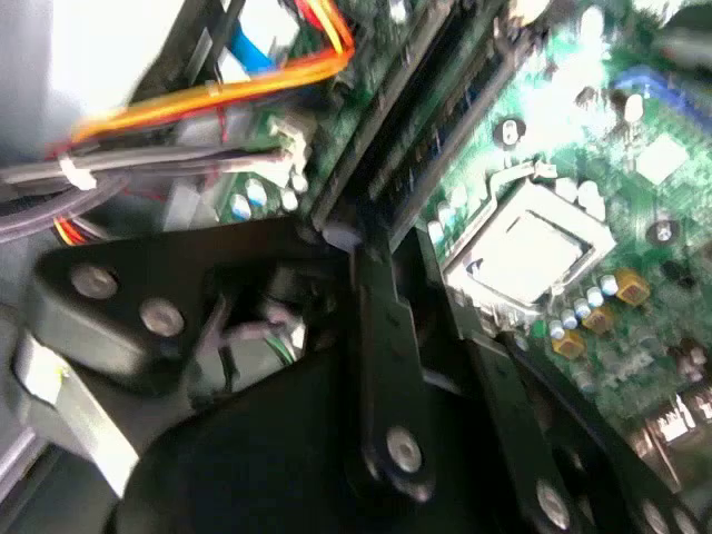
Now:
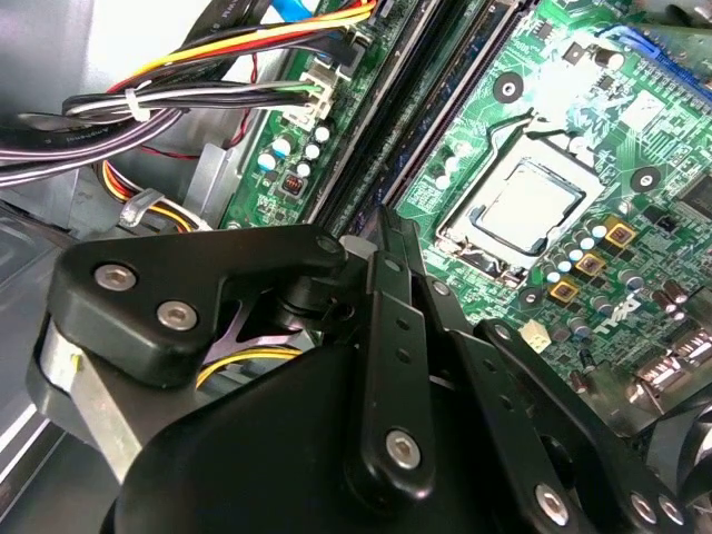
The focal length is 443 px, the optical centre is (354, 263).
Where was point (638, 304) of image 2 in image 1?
[651, 360]
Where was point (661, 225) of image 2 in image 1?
[680, 283]
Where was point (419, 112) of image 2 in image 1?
[409, 159]
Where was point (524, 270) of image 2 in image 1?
[525, 325]
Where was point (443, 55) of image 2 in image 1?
[435, 99]
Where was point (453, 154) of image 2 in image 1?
[447, 202]
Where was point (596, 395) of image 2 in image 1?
hidden
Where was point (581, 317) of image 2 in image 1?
[588, 371]
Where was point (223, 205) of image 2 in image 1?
hidden
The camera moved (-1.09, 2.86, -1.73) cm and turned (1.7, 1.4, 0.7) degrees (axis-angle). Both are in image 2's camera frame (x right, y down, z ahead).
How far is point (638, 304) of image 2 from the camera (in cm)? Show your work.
Same point in image 1: (651, 360)
Lens distortion: small
Corrected for the turn = (651, 360) rotated by (-1.7, -1.4, -0.7) degrees = (639, 369)
Disparity in y = 369 − 304 = 65 px
Pixels from centre = 369 − 263 = 106 px
Depth = (focal length × move down − pixels from centre × move ahead) / disparity = (443 × 2.86 − 106 × (-1.73)) / 65 = (1266.98 − (-183.38)) / 65 = 1450.36 / 65 = 22.3 cm
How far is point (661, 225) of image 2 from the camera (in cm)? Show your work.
Same point in image 1: (680, 283)
Lens distortion: small
Corrected for the turn = (680, 283) rotated by (-1.7, -1.4, -0.7) degrees = (664, 292)
Disparity in y = 292 − 225 = 67 px
Pixels from centre = 292 − 263 = 29 px
Depth = (focal length × move down − pixels from centre × move ahead) / disparity = (443 × 2.86 − 29 × (-1.73)) / 67 = (1266.98 − (-50.17)) / 67 = 1317.15 / 67 = 19.7 cm
